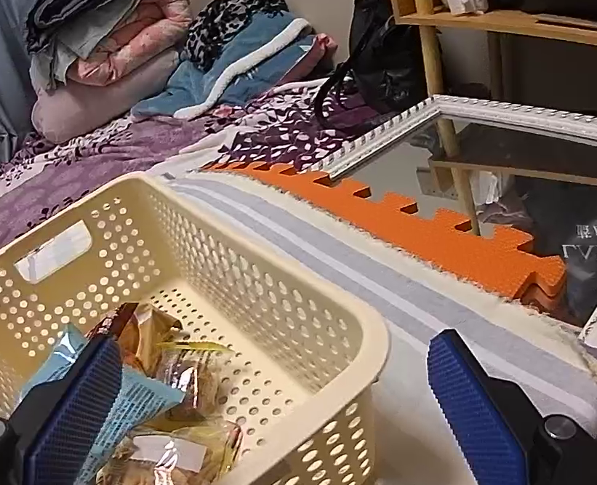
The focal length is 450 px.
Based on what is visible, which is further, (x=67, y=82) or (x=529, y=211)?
(x=67, y=82)

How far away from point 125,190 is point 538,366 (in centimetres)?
32.3

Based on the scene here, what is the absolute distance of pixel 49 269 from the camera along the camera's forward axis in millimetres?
326

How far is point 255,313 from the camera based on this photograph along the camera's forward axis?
0.25 m

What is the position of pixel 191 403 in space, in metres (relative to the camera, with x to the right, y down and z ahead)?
(-0.063, 0.097, 0.250)

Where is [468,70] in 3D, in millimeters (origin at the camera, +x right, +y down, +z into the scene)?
(384, -376, 896)

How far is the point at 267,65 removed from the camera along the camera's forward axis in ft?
3.87

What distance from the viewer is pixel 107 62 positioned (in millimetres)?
1249

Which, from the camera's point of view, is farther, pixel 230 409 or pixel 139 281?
pixel 139 281

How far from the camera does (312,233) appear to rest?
391 millimetres

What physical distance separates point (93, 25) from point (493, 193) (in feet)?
4.21

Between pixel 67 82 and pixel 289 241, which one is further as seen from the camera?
pixel 67 82

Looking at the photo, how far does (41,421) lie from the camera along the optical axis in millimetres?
75

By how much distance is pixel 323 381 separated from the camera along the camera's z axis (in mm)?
224

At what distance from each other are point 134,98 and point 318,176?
1.09 metres

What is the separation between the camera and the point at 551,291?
0.897 ft

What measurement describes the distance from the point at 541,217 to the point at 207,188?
0.38m
